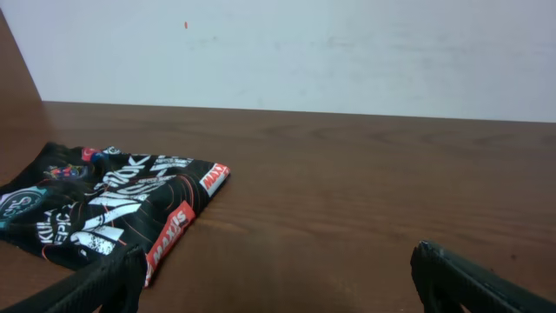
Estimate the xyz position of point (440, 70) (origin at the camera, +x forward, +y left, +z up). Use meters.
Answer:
(0.538, -0.309, 0.166)

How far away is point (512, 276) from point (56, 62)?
817mm

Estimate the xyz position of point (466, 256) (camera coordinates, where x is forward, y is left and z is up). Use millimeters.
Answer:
(298, -200, -106)

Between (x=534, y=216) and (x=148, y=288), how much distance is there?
456 mm

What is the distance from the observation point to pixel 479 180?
414 mm

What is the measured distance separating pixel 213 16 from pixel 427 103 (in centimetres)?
45.2

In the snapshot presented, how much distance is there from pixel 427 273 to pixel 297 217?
259mm

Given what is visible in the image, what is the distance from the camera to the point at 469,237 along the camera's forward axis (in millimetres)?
321

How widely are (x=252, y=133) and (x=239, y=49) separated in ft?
0.543

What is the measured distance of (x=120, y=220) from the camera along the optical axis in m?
0.267

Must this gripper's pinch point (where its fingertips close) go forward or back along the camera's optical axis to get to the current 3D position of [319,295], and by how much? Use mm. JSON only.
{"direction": "forward", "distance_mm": 163}

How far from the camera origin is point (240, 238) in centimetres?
31.2

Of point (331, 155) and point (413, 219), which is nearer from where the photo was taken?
point (413, 219)

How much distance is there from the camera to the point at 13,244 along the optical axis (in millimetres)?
285

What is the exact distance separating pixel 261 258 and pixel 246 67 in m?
0.388

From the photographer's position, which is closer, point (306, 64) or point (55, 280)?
point (55, 280)

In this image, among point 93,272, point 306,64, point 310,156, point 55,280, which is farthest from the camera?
point 306,64

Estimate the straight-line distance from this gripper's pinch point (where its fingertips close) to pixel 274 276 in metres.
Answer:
0.196

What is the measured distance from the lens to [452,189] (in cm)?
39.4

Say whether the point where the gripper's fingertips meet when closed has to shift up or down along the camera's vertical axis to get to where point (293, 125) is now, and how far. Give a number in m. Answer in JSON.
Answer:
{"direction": "up", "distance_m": 0.095}

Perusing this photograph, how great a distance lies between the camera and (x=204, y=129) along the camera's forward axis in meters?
0.529

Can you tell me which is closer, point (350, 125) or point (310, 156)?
point (310, 156)

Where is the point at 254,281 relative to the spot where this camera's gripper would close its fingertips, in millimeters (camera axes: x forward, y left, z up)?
(173, 23, -85)

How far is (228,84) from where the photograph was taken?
0.576m

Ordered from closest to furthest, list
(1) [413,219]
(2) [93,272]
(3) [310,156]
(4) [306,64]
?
(2) [93,272]
(1) [413,219]
(3) [310,156]
(4) [306,64]

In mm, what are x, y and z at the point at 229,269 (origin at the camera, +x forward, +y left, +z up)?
(278, 49, -111)

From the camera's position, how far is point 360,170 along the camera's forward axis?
0.428 metres
